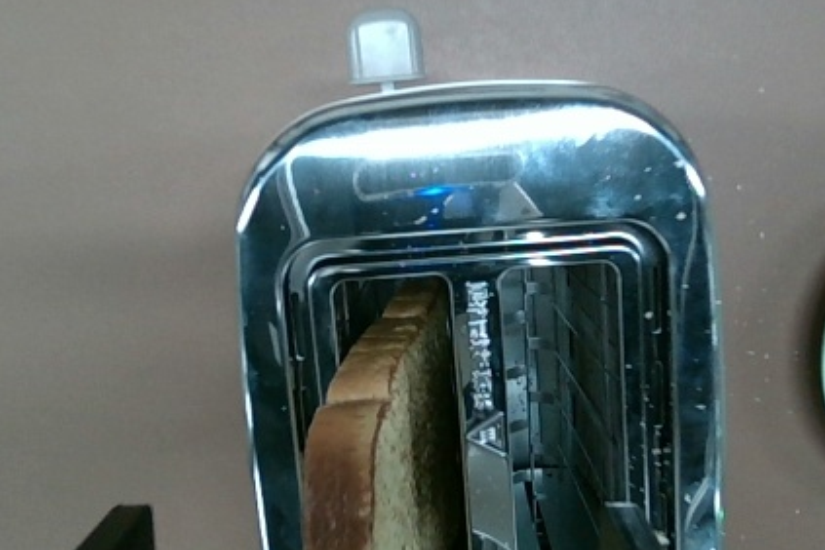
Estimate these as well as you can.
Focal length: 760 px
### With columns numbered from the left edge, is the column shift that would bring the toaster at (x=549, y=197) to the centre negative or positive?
negative

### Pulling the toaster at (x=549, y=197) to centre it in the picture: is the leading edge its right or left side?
left

